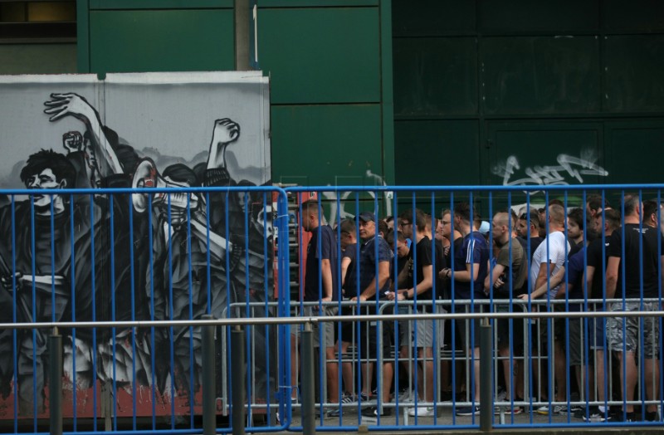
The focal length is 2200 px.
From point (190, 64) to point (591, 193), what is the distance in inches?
426

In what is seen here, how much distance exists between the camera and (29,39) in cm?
2903

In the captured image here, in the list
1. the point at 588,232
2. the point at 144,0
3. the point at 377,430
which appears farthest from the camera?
the point at 144,0

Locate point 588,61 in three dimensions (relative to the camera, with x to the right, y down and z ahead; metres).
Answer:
(3.71, -2.26, 31.92)

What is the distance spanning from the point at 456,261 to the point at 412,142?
51.7 feet

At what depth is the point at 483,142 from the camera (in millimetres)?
31750

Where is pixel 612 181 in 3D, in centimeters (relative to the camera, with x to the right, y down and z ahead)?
(407, -53, 3203)

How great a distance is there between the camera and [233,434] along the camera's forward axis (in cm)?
1366

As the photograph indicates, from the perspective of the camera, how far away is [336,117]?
2805cm

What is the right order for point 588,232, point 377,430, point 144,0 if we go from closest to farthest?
point 377,430 → point 588,232 → point 144,0

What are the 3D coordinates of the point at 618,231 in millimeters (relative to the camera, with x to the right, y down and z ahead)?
(2044, 98, 15695)

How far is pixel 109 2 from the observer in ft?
90.7

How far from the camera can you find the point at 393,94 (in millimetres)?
31516

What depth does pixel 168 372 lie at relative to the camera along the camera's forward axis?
1539cm

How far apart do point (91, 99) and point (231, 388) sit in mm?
3674

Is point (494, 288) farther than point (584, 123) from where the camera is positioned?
No

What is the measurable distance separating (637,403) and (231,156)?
3680mm

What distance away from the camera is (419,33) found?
3162 centimetres

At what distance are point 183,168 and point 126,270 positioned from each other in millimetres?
1487

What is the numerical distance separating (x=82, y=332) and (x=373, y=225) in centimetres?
368

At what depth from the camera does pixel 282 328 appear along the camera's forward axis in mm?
15062

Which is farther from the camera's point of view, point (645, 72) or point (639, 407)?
point (645, 72)

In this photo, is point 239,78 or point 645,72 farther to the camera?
point 645,72
